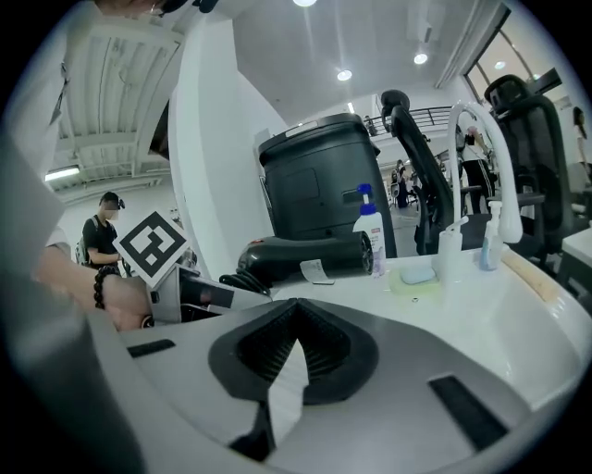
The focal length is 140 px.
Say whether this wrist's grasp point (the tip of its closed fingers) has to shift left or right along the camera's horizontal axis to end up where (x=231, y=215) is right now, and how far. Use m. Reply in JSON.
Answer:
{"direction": "left", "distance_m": 0.214}

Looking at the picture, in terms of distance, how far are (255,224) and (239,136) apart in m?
0.372

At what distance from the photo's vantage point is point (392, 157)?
4.152 meters

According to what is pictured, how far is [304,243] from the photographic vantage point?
6.17 inches

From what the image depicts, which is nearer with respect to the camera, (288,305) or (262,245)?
(288,305)

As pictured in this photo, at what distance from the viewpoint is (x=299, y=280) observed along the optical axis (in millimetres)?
163

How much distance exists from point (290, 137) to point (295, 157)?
9.0 centimetres

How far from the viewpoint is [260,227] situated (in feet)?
1.788

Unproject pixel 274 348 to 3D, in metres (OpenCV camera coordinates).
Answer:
(-0.016, 0.075, 0.074)

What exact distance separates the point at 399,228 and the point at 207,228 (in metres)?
2.897

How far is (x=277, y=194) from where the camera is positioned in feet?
2.100

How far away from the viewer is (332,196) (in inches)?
21.58

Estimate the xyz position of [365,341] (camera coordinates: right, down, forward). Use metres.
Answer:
(0.031, 0.051, 0.052)

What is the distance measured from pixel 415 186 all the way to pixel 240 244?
843 millimetres

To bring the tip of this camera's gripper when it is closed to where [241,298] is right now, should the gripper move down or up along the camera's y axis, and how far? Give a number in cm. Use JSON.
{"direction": "down", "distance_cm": 2.2}

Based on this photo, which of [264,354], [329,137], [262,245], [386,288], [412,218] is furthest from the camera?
[412,218]

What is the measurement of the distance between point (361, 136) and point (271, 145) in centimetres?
37.4

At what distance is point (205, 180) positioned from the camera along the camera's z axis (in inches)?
14.47

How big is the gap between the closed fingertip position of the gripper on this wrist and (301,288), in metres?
0.316

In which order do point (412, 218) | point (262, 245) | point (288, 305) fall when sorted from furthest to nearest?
1. point (412, 218)
2. point (262, 245)
3. point (288, 305)

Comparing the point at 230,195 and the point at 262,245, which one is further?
the point at 230,195

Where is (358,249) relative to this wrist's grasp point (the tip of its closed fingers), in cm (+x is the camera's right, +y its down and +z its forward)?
(6.1, -3.7, 1.3)

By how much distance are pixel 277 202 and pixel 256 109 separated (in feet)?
8.339

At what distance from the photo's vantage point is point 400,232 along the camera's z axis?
2.142 metres

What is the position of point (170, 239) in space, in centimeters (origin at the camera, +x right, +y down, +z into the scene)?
(-12.8, 0.7, 11.1)

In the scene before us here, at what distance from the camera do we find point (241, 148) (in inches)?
19.37

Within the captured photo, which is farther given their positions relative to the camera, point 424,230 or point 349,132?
point 424,230
